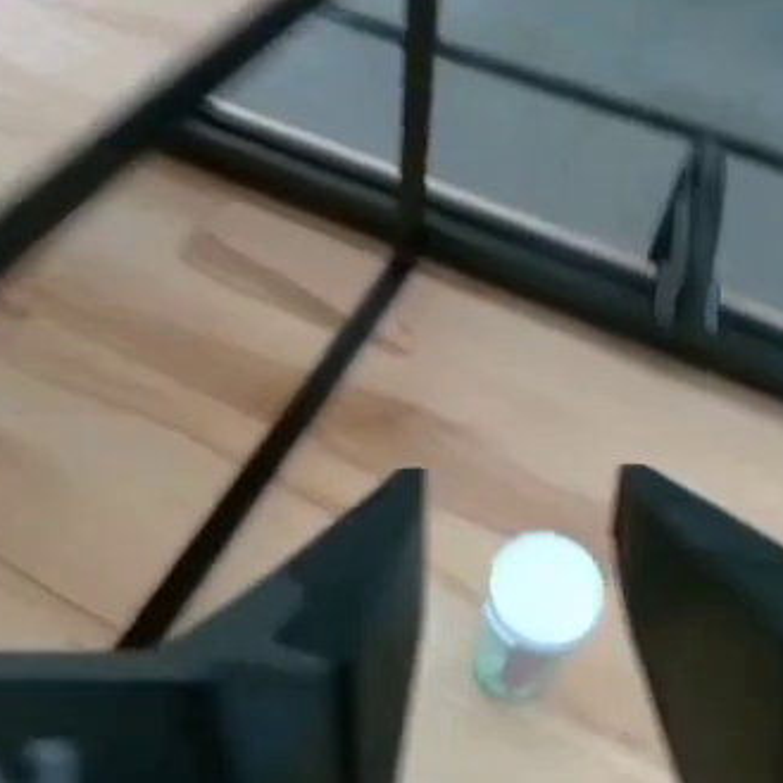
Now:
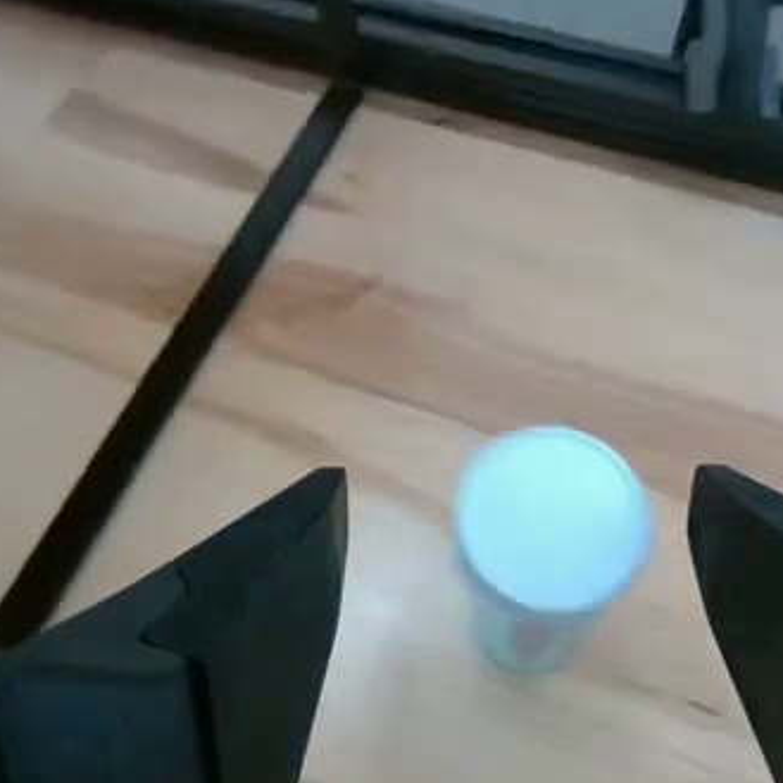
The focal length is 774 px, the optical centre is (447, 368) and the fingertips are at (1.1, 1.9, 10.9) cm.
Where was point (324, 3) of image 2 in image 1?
[403, 199]
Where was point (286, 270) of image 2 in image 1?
[353, 392]
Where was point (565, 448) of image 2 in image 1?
[553, 543]
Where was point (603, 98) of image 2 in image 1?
[596, 294]
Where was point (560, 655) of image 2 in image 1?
[536, 689]
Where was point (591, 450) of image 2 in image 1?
[572, 549]
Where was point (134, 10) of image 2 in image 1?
[249, 174]
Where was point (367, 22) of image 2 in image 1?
[431, 214]
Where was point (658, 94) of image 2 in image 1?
[634, 300]
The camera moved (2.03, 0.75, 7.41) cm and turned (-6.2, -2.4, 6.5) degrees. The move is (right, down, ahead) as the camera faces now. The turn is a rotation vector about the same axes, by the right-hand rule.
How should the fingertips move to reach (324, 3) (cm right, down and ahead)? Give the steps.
Match in image 1: (403, 199)
Lens distortion: small
Without the rotation = (403, 199) rotated by (6.2, 2.4, -6.5) degrees = (410, 114)
Disparity in y = 114 - 3 = 111 px
Pixels from centre = 114 - 368 = -254 px
Depth = (focal length * move down - pixels from centre * move ahead) / disparity = (774 * 0.75 - (-254) * 7.41) / 111 = (580.5 - (-1882.14)) / 111 = 2462.64 / 111 = 22.2 cm
Right of the camera = (x - centre x) * depth / focal length = (324 - 447) * 22.2 / 774 = -3.5 cm
Down from the camera = (y - centre y) * depth / focal length = (3 - 368) * 22.2 / 774 = -10.5 cm
From the fingertips = (right, down, depth) - fingertips = (-3.5, -10.5, 22.2) - (1.1, 1.9, 10.9) = (-4.6, -12.4, 11.3) cm
Is that point where the fingertips would close? no
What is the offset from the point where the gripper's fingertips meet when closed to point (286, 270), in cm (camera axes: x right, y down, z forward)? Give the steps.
Match in image 1: (353, 392)
Lens distortion: small
Without the rotation = (353, 392) rotated by (6.2, 2.4, -6.5) degrees = (384, 317)
Disparity in x = 384 - 286 = 98 px
Pixels from centre = 384 - 447 = -63 px
Depth = (focal length * move right - pixels from centre * move ahead) / disparity = (774 * 2.03 - (-63) * 7.41) / 98 = (1571.22 - (-466.83)) / 98 = 2038.05 / 98 = 20.8 cm
Right of the camera = (x - centre x) * depth / focal length = (286 - 447) * 20.8 / 774 = -4.3 cm
Down from the camera = (y - centre y) * depth / focal length = (270 - 368) * 20.8 / 774 = -2.6 cm
From the fingertips = (right, down, depth) - fingertips = (-4.3, -2.6, 20.8) - (1.1, 1.9, 10.9) = (-5.4, -4.5, 9.9) cm
Is that point where the fingertips would close? no
